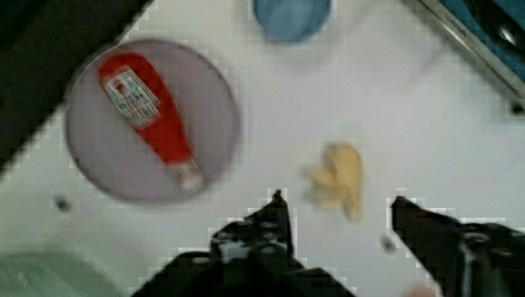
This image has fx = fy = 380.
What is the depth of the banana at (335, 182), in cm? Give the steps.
Actual size ≈ 9.2 cm
Opposite edges: (334, 206), (337, 144)
Size in pixels = sqrt((337 - 334)^2 + (206 - 144)^2) = 62 px
Depth = focal length * actual size / size in pixels = 380 * 9.2 / 62 = 56.4 cm
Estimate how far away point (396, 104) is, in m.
0.567
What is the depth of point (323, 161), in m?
0.568
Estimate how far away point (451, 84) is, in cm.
56.6
